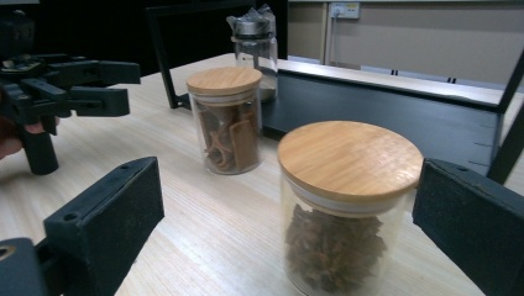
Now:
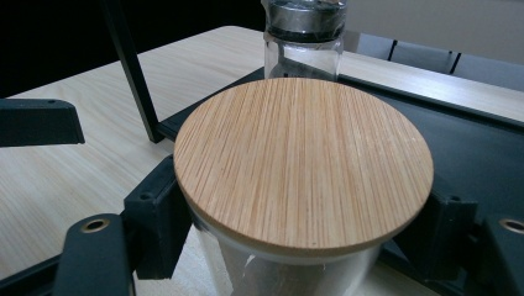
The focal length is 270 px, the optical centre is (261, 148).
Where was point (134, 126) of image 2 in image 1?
[161, 103]
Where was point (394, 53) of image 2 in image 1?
hidden
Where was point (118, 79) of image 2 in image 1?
[152, 83]
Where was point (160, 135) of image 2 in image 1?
[176, 102]
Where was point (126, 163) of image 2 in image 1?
[156, 116]
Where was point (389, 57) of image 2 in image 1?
hidden
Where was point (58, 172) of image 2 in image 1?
[118, 121]
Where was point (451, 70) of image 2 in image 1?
hidden
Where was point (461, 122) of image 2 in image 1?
[365, 91]
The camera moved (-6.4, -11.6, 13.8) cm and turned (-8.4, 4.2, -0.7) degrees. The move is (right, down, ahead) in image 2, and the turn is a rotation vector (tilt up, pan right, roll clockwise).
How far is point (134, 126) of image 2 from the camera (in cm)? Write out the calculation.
In image 1: (161, 103)
Lens distortion: small
Without the rotation = (161, 103) rotated by (8.4, -4.2, 0.7) degrees = (134, 57)
Disparity in y = 57 - 126 = -69 px
Pixels from centre = 57 - 148 = -91 px
Depth = (focal length * move down - pixels from centre * move ahead) / disparity = (270 * (-11.6) - (-91) * 13.8) / (-69) = (-3132 - (-1255.8)) / (-69) = -1876.2 / (-69) = 27.2 cm
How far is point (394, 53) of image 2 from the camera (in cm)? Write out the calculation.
In image 1: hidden, so can't triangulate
Depth by eye ≈ 209.9 cm
